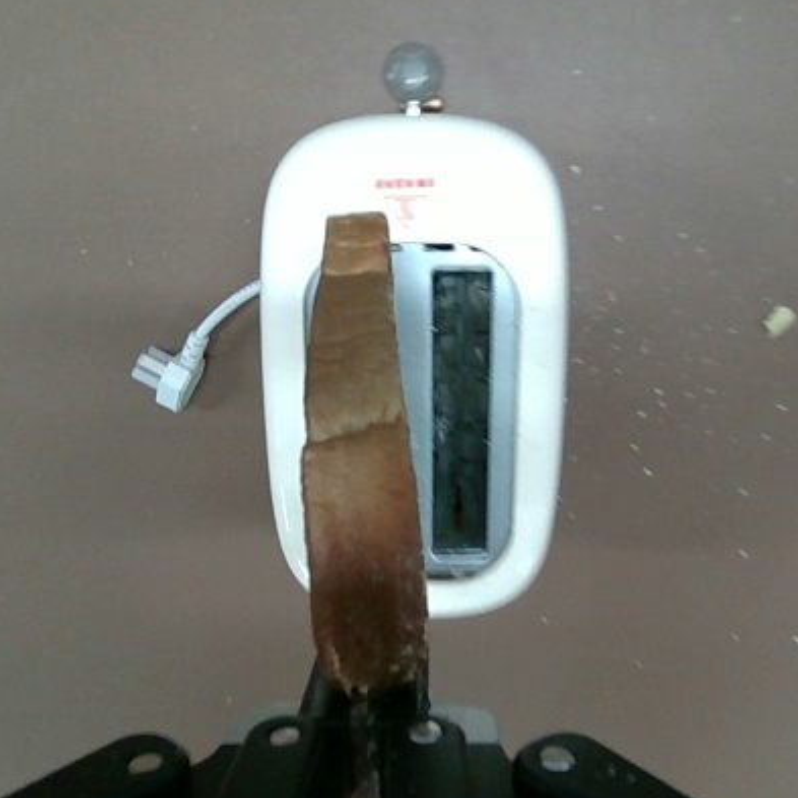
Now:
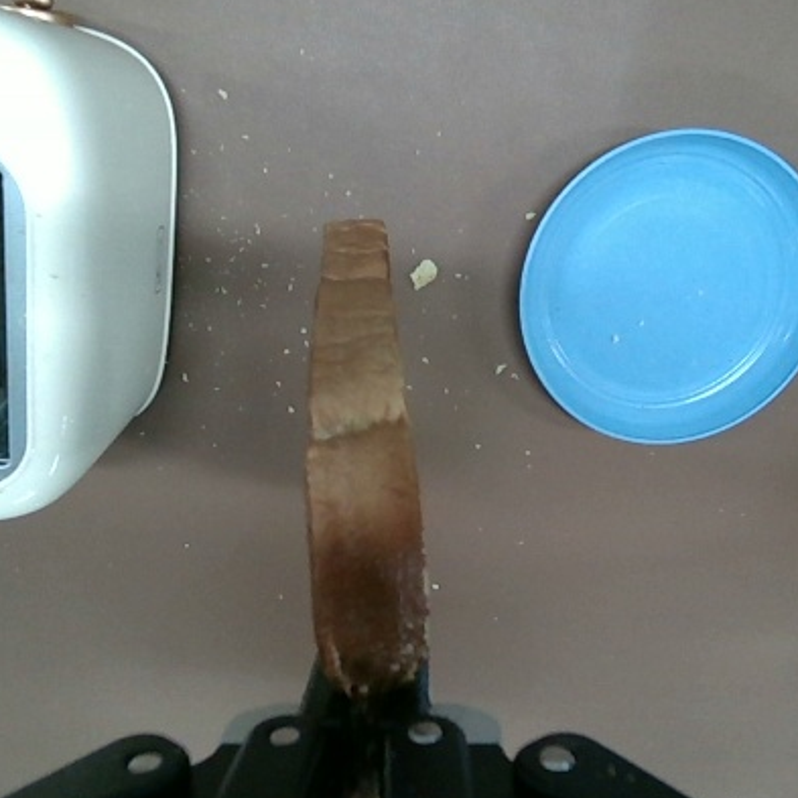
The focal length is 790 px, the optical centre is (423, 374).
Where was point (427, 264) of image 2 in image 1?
[782, 311]
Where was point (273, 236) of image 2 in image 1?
[625, 301]
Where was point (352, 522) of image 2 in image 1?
moved
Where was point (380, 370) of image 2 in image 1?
moved
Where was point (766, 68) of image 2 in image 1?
out of view
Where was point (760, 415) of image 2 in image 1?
out of view
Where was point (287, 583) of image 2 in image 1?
[645, 650]
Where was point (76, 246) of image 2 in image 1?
[557, 334]
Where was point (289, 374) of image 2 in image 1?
[644, 436]
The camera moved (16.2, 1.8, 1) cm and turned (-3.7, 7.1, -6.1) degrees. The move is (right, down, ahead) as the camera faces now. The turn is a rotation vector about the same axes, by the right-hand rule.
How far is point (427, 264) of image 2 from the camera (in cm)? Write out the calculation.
Same point in image 1: (782, 311)
Lens distortion: small
Without the rotation = (782, 311) rotated by (3.7, -7.1, 6.1) degrees = (678, 296)
Disparity in x = 678 - 427 = 251 px
Pixels from centre = 678 - 423 = 255 px
Depth = (focal length * move right - pixels from centre * move ahead) / disparity = (790 * 16.2 - 255 * 1) / 251 = (12798 - 255) / 251 = 12543 / 251 = 50.0 cm
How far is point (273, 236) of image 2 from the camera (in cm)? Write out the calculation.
Same point in image 1: (625, 301)
Lens distortion: small
Without the rotation = (625, 301) rotated by (3.7, -7.1, 6.1) degrees = (534, 268)
Disparity in x = 534 - 273 = 261 px
Pixels from centre = 534 - 423 = 111 px
Depth = (focal length * move right - pixels from centre * move ahead) / disparity = (790 * 16.2 - 111 * 1) / 261 = (12798 - 111) / 261 = 12687 / 261 = 48.6 cm
